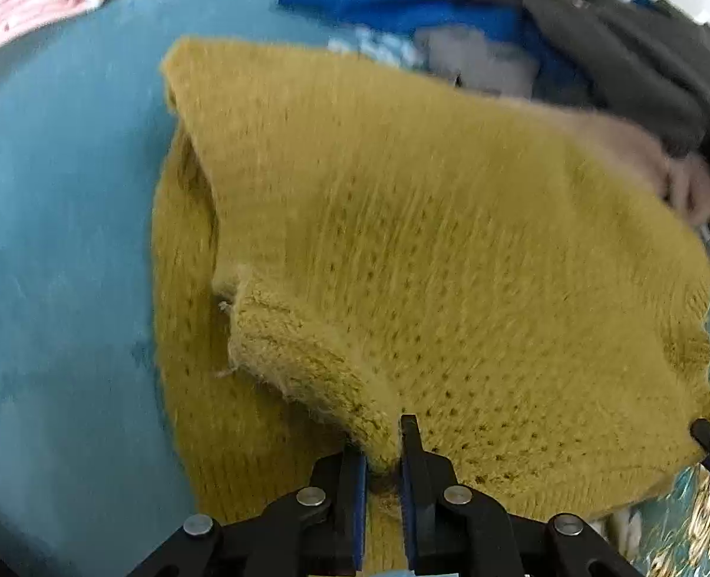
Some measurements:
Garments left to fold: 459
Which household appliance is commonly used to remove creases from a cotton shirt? A clothes iron.
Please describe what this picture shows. A black gripper holds part of a mustard-yellow knitted garment lying on a blue surface, with other fabrics piled in the background.
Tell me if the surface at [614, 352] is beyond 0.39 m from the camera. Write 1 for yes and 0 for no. 0
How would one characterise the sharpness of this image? The image is somewhat soft and slightly blurry.
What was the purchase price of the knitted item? The photo cannot show that.
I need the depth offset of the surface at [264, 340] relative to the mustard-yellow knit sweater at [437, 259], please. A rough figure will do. -0.04 m.
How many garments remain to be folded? There are 459 garments left to fold.
